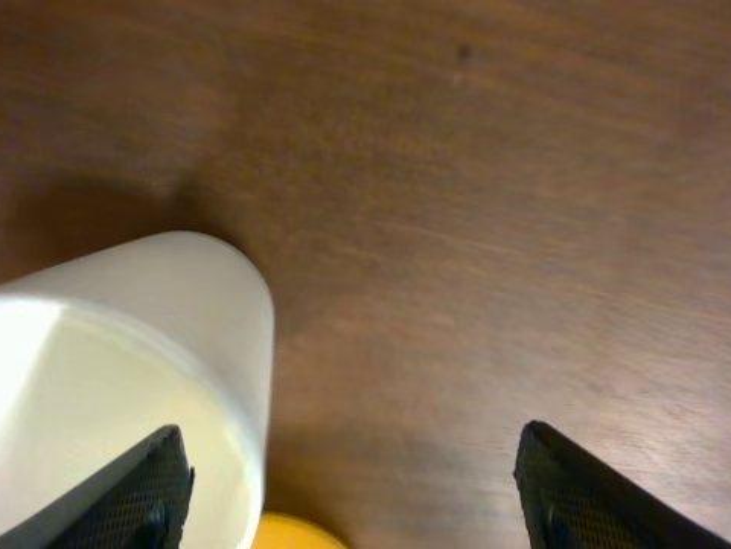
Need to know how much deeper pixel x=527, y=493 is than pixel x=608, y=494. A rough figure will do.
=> 25 millimetres
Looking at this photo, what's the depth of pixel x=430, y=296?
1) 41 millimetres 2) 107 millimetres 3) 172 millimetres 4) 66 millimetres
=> 3
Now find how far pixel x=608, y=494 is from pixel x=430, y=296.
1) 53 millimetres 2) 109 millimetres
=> 2
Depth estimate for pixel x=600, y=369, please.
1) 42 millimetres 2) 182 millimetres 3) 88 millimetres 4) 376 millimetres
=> 2
